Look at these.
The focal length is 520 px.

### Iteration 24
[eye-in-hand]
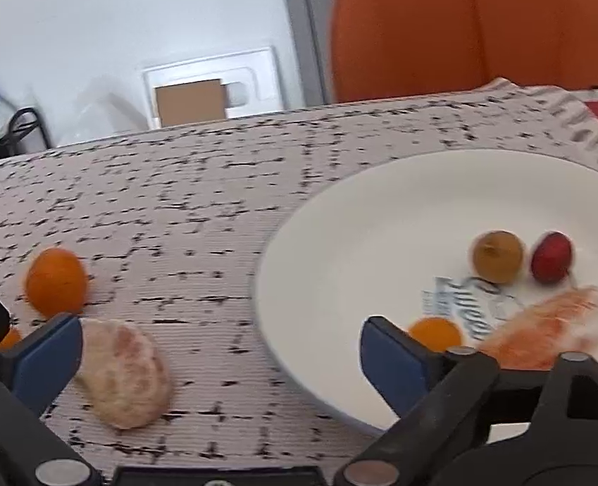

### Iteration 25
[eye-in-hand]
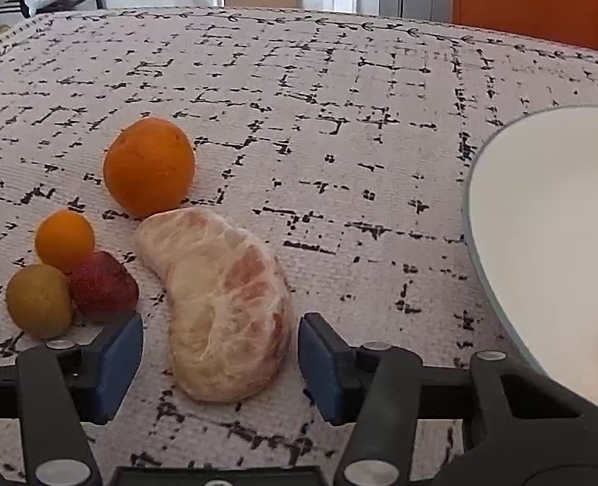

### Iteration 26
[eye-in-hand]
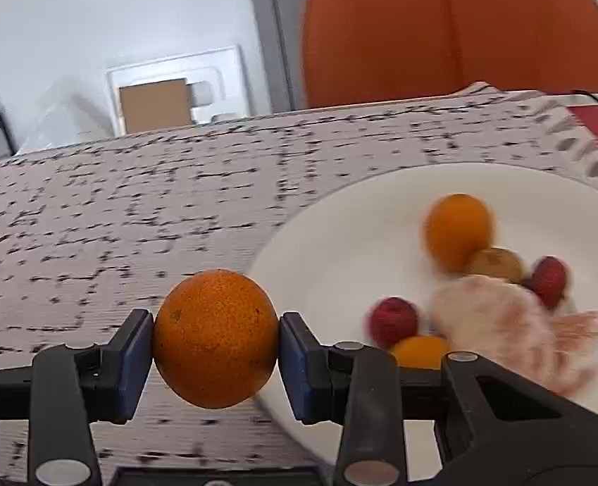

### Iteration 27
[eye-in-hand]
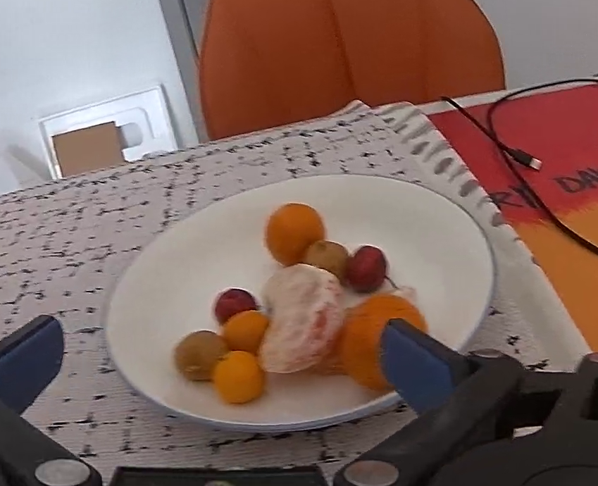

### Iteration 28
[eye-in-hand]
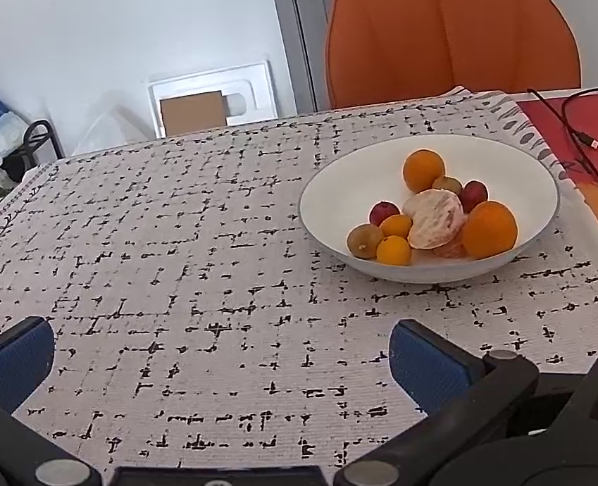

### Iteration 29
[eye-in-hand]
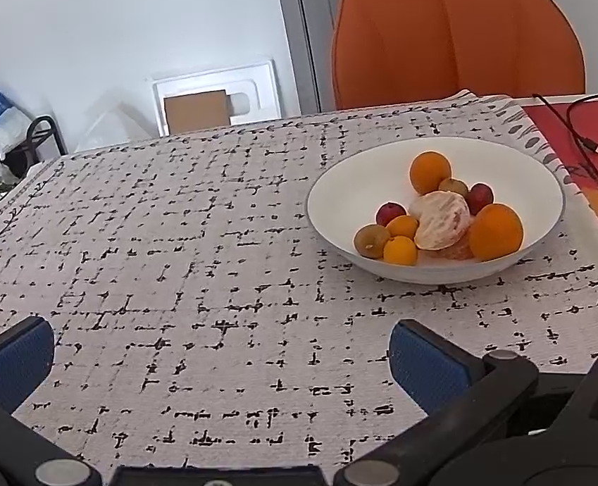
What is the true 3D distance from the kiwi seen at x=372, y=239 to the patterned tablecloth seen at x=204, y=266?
141mm
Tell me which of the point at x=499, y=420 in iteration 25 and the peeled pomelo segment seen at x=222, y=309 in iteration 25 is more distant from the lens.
the peeled pomelo segment seen at x=222, y=309 in iteration 25
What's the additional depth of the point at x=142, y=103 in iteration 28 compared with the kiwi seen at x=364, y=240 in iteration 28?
1541mm
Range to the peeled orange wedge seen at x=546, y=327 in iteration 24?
196mm
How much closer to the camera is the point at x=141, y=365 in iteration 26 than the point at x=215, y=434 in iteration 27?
126mm
